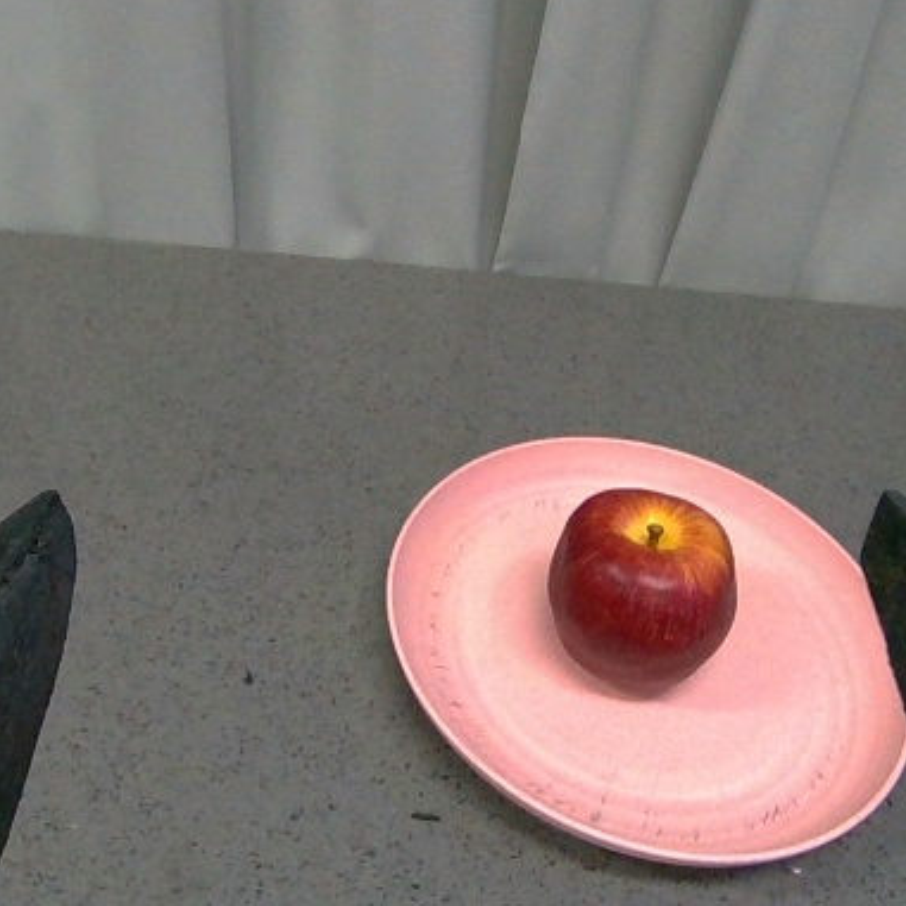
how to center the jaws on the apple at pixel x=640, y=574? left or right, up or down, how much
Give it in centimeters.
right by 9.6 and down by 19.5
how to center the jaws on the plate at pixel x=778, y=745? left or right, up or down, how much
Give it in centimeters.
right by 15.8 and down by 27.0
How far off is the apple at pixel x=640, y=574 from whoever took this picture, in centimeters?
37.1
